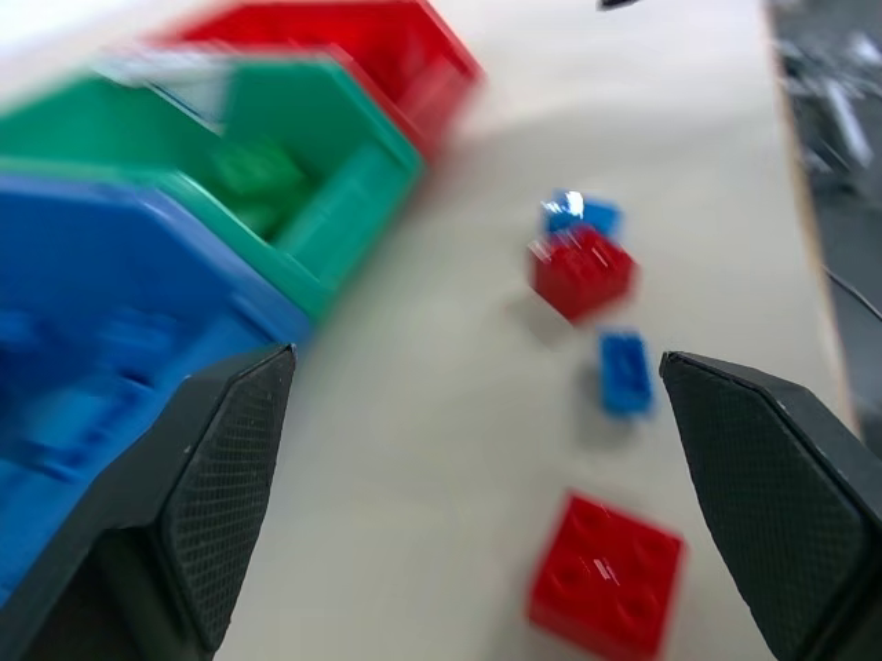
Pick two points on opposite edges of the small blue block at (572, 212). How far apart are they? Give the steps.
Real size ~ 3.5 cm
Edges: (542, 210), (621, 217)
Apparent size = sqrt((621 - 542)**2 + (217 - 210)**2) = 79 px
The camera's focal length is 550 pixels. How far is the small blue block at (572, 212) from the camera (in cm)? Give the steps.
Distance = focal length * real size / apparent size = 550 * 3.5 / 79 = 24.4 cm
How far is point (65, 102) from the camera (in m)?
0.26
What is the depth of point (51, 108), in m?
0.25
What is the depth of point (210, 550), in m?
0.07
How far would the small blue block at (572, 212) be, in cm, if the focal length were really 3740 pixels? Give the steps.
Distance = focal length * real size / apparent size = 3740 * 3.5 / 79 = 165.7 cm
